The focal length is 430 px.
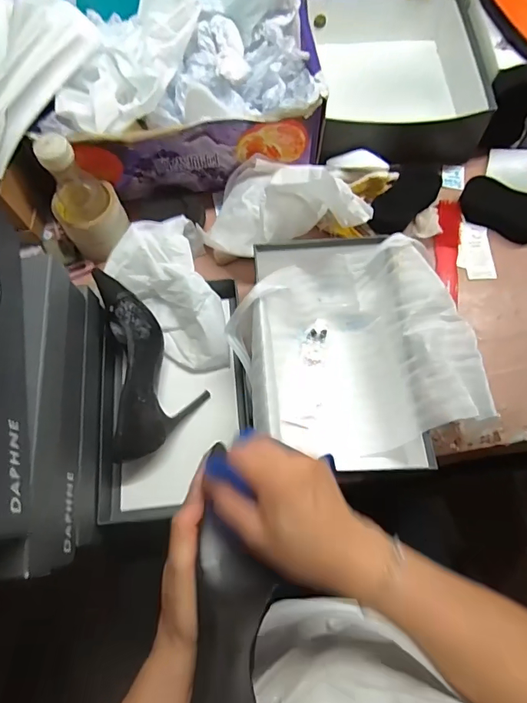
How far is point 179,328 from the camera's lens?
1.974ft

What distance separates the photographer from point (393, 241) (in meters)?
0.54

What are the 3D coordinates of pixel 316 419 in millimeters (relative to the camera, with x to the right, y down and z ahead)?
(68, 87, 550)

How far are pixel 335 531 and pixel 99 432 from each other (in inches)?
12.93

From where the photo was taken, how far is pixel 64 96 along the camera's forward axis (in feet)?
1.83

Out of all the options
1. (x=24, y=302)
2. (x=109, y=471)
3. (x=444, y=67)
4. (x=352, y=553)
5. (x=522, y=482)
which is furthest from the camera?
(x=522, y=482)

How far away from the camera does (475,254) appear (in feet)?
2.10

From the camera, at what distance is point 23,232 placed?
63.0 cm

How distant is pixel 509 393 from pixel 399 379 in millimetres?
189

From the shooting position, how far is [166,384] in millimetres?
574

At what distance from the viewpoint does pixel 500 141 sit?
0.69 metres

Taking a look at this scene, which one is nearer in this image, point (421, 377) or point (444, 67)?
point (421, 377)

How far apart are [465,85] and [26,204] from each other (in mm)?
697

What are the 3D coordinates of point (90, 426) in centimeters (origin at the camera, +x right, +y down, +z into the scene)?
(-20.0, 8.7, 49.7)

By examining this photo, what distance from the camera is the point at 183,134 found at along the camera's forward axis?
1.888 feet

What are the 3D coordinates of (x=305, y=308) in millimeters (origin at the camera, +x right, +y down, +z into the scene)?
(56, -58, 573)

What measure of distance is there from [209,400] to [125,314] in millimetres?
154

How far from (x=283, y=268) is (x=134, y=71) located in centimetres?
31.7

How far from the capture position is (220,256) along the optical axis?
634mm

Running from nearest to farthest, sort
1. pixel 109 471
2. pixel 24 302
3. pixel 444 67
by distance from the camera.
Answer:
1. pixel 24 302
2. pixel 109 471
3. pixel 444 67

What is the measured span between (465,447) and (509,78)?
20.82 inches

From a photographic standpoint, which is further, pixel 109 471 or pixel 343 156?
pixel 343 156

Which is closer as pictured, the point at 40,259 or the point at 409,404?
the point at 40,259
